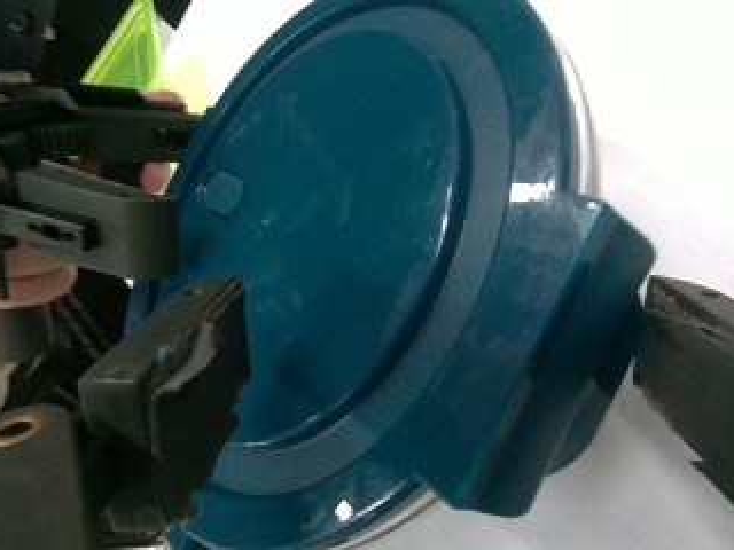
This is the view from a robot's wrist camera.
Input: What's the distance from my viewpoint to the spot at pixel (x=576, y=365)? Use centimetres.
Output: 7.3 centimetres.
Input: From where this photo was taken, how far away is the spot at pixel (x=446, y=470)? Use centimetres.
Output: 8.0 centimetres.
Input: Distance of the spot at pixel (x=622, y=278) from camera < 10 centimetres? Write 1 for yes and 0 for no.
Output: 1
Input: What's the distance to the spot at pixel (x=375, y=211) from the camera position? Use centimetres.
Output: 9.6 centimetres.
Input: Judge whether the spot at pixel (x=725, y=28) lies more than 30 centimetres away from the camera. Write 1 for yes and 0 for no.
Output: 0
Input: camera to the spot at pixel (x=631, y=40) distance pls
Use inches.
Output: 5.9 inches.
